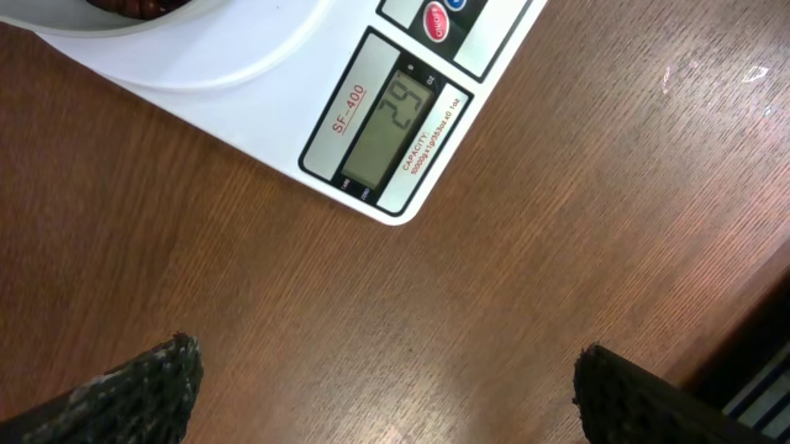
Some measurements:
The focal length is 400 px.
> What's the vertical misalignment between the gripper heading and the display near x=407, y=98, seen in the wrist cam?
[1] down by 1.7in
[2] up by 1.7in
[2] up by 1.7in
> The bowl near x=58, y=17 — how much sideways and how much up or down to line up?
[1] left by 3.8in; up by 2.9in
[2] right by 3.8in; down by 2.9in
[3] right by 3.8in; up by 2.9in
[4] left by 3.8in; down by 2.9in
[1] left by 3.8in; up by 2.9in
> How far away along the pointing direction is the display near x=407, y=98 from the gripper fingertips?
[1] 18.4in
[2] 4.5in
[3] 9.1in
[2] 4.5in
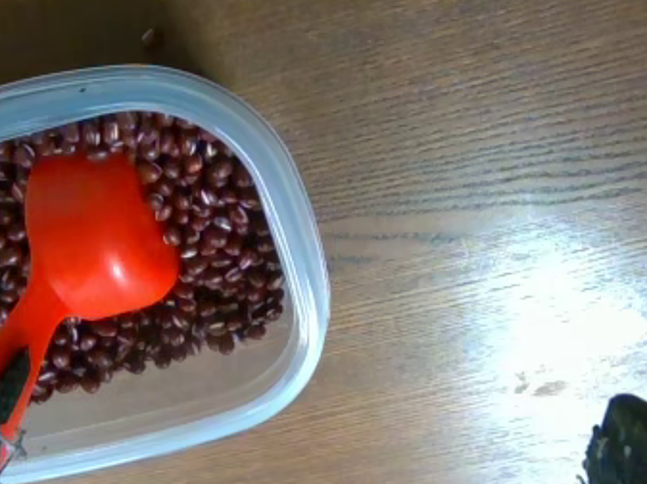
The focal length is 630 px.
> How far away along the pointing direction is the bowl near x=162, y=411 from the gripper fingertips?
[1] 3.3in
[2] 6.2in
[1] 3.3in
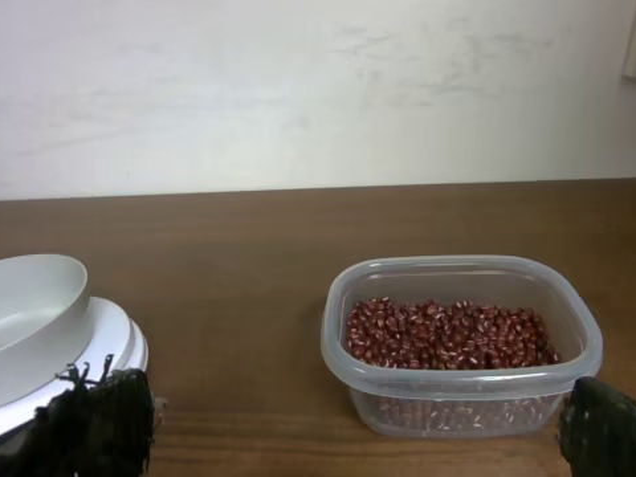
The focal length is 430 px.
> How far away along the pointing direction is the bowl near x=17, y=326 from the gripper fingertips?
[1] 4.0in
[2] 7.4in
[2] 7.4in
